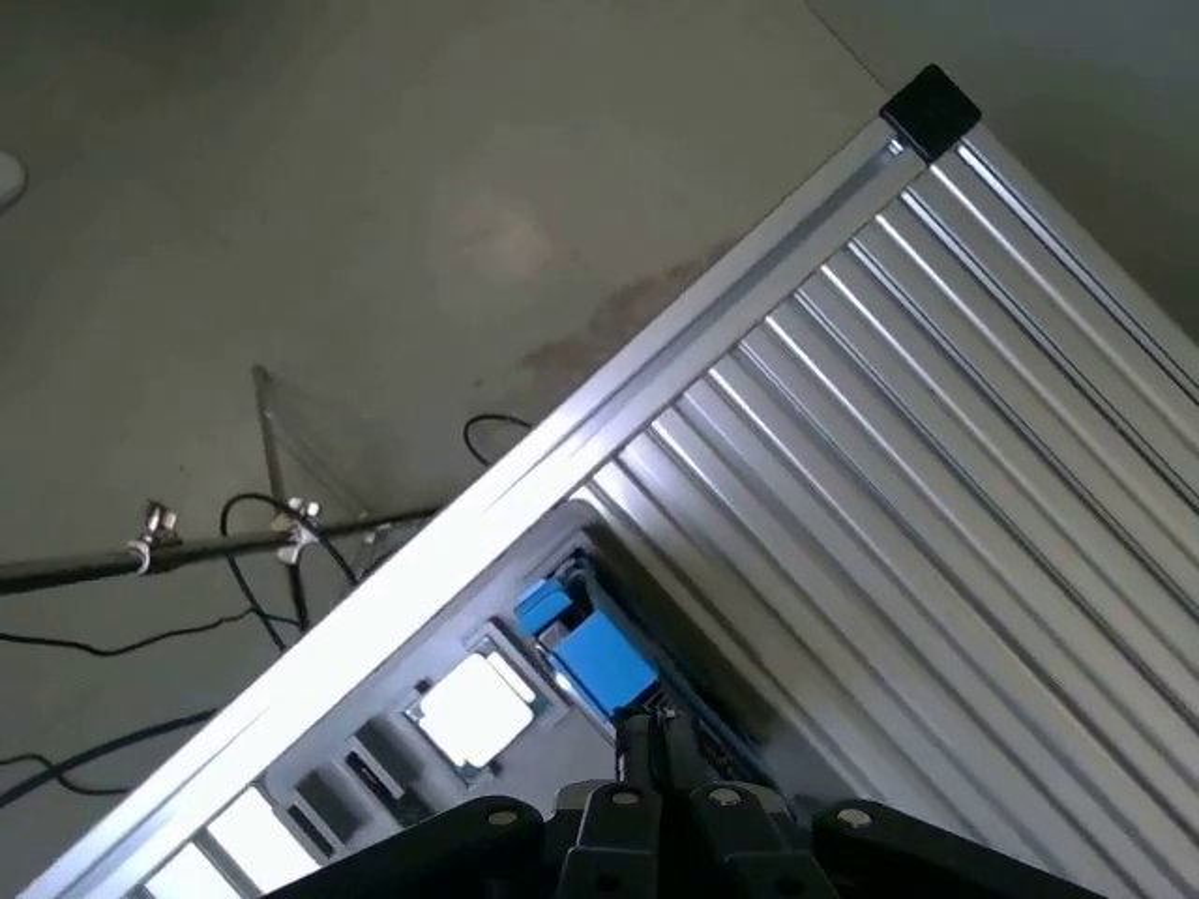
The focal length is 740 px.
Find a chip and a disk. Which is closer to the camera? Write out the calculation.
Chip: pixel (473, 714), depth ≈ 34.1 cm
Disk: pixel (594, 654), depth ≈ 20.8 cm
Compare the depths: 20.8 < 34.1
Answer: disk
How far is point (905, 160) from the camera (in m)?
0.383
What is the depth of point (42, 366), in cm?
122.5
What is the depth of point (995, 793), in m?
0.365
